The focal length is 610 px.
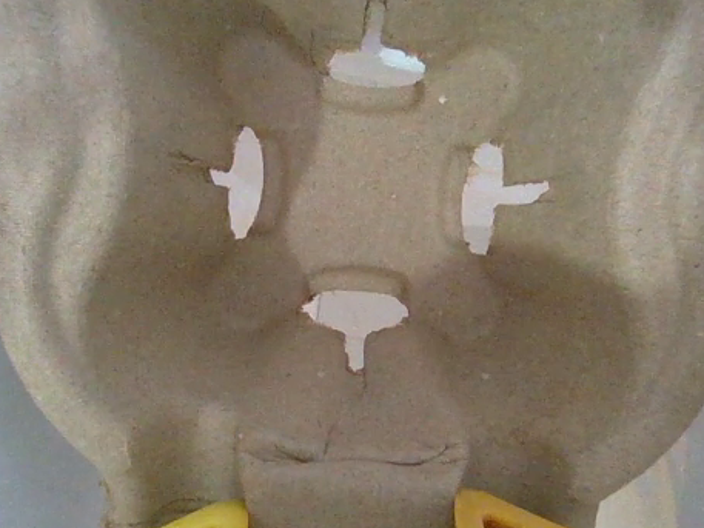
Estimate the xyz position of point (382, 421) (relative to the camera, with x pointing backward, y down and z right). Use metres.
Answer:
(-0.093, 0.024, 0.005)

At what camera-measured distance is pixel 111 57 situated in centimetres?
8.6

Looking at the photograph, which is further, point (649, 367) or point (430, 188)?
point (430, 188)

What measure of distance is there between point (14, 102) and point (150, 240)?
0.026 m

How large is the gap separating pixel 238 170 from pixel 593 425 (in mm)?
76

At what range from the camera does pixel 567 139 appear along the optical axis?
0.099 meters

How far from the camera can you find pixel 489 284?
0.116 meters

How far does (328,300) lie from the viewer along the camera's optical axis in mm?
121

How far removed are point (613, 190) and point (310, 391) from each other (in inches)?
2.17

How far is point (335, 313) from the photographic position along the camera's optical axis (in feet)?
0.396

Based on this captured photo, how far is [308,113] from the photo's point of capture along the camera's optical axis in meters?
0.120

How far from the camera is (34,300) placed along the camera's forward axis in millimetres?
82

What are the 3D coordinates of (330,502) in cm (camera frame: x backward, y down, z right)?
(-8.4, 3.4, -0.3)

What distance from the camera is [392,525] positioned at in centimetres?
8.4

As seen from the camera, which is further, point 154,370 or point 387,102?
point 387,102

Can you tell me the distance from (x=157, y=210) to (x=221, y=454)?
0.039 m

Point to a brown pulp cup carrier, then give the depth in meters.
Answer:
[362,167], 0.121 meters

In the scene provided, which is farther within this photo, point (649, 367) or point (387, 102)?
point (387, 102)
